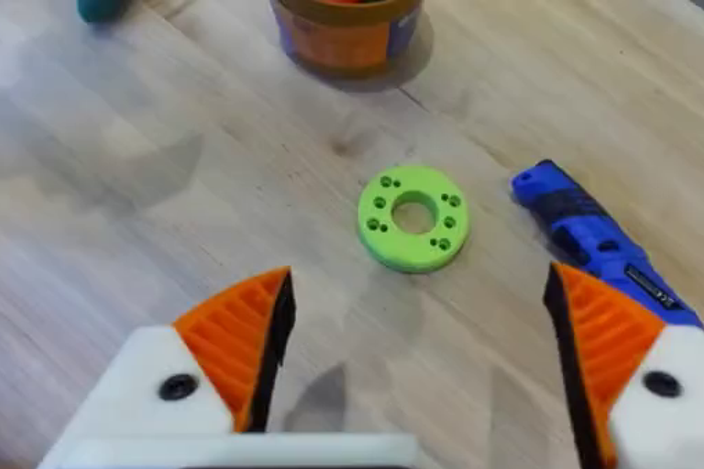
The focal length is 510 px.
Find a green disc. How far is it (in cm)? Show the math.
Location: (415, 253)
Edges: (358, 218), (468, 218)
Apparent size = 468 - 358 = 110 px
Real size ≈ 8.6 cm
Distance = focal length × real size / apparent size = 510 × 8.6 / 110 = 39.9 cm
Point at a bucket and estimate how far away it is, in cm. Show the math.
Location: (345, 39)
Edges: (281, 38), (410, 38)
Apparent size = 410 - 281 = 129 px
Real size ≈ 10.7 cm
Distance = focal length × real size / apparent size = 510 × 10.7 / 129 = 42.3 cm
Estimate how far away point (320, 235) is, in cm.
40.5
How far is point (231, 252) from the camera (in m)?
0.392
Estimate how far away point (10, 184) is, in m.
0.392
